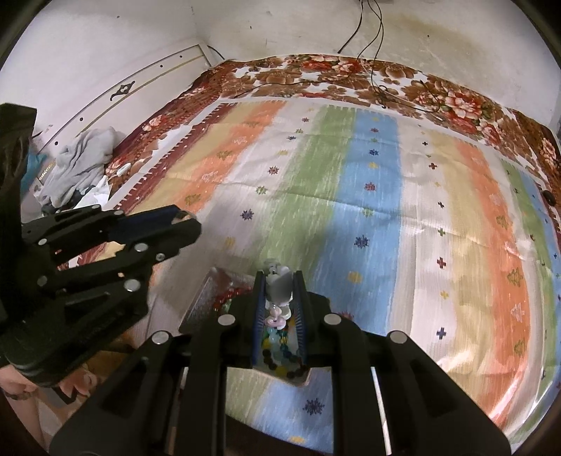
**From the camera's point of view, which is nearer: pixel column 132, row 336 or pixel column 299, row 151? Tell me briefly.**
Pixel column 132, row 336 sits closer.

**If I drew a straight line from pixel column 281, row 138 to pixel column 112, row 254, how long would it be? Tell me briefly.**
Roughly 0.46 metres.

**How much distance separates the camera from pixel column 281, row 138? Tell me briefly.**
About 0.49 metres.

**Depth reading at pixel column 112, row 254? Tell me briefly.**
Its depth is about 0.34 metres.

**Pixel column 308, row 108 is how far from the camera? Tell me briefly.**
The depth is 0.58 metres.

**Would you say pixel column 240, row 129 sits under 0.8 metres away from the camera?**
yes

